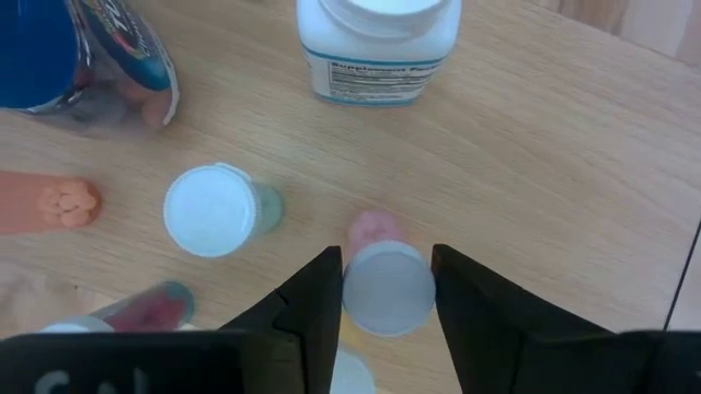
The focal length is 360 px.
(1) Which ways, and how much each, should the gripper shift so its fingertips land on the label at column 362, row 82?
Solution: left by 1 cm, up by 5 cm, forward by 4 cm
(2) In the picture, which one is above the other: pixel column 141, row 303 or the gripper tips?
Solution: the gripper tips
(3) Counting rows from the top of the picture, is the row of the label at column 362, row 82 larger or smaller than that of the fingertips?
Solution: smaller
